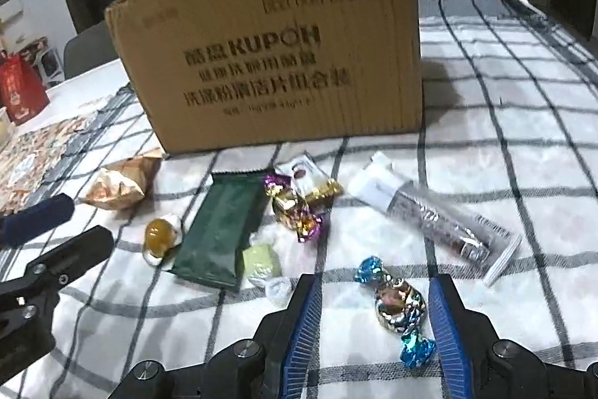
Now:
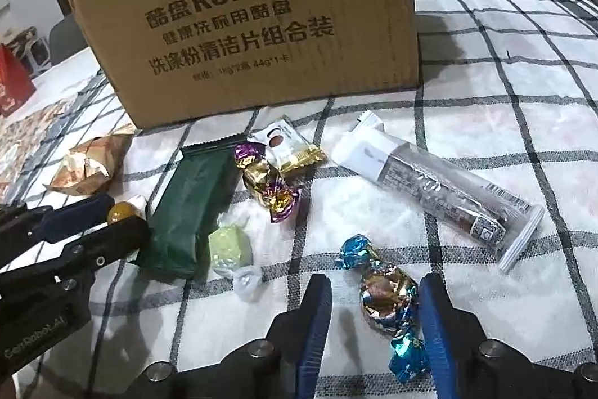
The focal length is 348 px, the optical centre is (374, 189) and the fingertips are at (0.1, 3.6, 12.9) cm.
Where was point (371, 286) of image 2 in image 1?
[384, 295]
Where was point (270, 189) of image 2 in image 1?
[297, 215]
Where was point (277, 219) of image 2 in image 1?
[303, 240]
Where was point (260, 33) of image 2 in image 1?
[287, 79]
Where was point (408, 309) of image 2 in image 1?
[414, 313]
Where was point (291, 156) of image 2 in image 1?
[313, 187]
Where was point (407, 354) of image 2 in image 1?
[414, 347]
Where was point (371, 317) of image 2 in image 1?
[385, 319]
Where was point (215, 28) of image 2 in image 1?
[248, 71]
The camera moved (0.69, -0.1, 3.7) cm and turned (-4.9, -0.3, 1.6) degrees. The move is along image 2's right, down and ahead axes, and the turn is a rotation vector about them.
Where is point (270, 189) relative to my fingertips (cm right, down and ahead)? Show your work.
Same point in image 1: (297, 215)
Lens distortion: too large to triangulate
Depth by eye ~ 16.5 cm
Right of the camera ~ -5.1 cm
Down from the camera ~ 0.0 cm
Offset = (right, down, depth) - fingertips = (-5.1, 0.0, 16.5) - (0.1, 3.6, 12.9) = (-5.2, -3.6, 3.6) cm
Between the fingers? no
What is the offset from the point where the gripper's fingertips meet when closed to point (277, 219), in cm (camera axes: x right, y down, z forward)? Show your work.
Same point in image 1: (303, 240)
Lens distortion: small
Without the rotation = (303, 240) rotated by (4.9, 0.3, -1.6) degrees = (307, 212)
Shift in x = 307 - 277 = 30 px
Pixels from centre = 307 - 374 = -67 px
Depth = (focal length * move right - pixels from centre * move ahead) / shift = (348 * 0.69 - (-67) * 3.7) / 30 = (240.12 - (-247.9)) / 30 = 488.02 / 30 = 16.3 cm
Right of the camera ~ -4.7 cm
Down from the camera ~ 1.5 cm
Offset = (right, down, depth) - fingertips = (-4.7, 1.5, 16.3) - (0.1, 3.6, 12.9) = (-4.8, -2.1, 3.4) cm
Between the fingers? no
